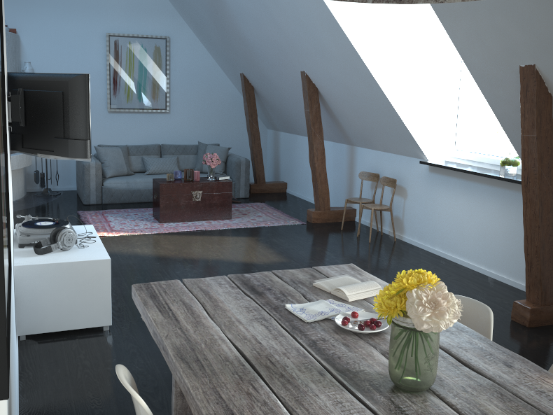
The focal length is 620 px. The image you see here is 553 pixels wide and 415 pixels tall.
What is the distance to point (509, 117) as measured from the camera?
482 cm

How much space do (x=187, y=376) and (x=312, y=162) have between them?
19.5ft

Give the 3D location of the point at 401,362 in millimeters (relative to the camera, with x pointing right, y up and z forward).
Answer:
(366, -454, 1839)

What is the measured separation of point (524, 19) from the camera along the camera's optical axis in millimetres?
3900

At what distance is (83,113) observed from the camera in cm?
442

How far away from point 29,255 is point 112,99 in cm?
580

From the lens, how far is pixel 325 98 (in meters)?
7.52

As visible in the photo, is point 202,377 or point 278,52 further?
point 278,52

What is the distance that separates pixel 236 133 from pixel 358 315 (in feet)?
27.1

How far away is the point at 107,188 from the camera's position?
336 inches

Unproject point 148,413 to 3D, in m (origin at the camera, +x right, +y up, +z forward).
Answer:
(-0.36, -0.59, 1.78)

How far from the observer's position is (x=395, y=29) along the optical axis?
20.0 ft

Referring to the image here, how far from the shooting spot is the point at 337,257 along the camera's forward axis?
6.24 meters

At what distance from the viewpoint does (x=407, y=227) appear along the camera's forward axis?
22.9 ft

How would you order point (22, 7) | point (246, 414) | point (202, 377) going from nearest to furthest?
point (246, 414) → point (202, 377) → point (22, 7)

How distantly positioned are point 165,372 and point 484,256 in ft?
11.2

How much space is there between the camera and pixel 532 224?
4467mm

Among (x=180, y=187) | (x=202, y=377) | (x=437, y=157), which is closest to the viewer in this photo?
(x=202, y=377)

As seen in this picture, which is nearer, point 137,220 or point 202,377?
point 202,377

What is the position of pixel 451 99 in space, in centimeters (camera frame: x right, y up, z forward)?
(182, 113, 644)

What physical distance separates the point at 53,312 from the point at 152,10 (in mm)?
6665

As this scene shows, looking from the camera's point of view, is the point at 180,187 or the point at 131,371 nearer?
the point at 131,371

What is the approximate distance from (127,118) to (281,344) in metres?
8.13
